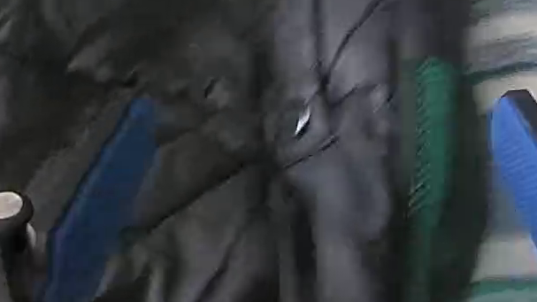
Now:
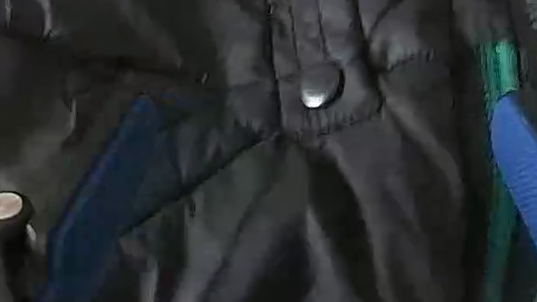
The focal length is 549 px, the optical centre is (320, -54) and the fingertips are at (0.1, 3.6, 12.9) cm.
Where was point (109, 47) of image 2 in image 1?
[117, 74]
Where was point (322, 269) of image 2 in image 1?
[299, 274]
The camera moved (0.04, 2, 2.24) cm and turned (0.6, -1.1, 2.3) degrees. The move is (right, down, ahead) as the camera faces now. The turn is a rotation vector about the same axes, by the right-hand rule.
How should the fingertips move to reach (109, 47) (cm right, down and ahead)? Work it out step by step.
In image 1: (117, 74)
Lens distortion: too large to triangulate
Depth by eye ≈ 16.3 cm
Right of the camera ≈ -6.7 cm
Down from the camera ≈ 3.2 cm
From the fingertips = (right, down, depth) - fingertips = (-6.7, 3.2, 16.3) - (0.1, 3.6, 12.9) = (-6.8, -0.4, 3.4) cm
Is that point where the fingertips would close? no
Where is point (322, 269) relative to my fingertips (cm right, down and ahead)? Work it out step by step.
In image 1: (299, 274)
Lens distortion: too large to triangulate
Depth by eye ≈ 11.6 cm
Right of the camera ≈ 0.1 cm
Down from the camera ≈ 7.8 cm
From the fingertips = (right, down, depth) - fingertips = (0.1, 7.8, 11.6) - (0.1, 3.6, 12.9) = (0.0, 4.2, -1.3) cm
Is that point where the fingertips would close? no
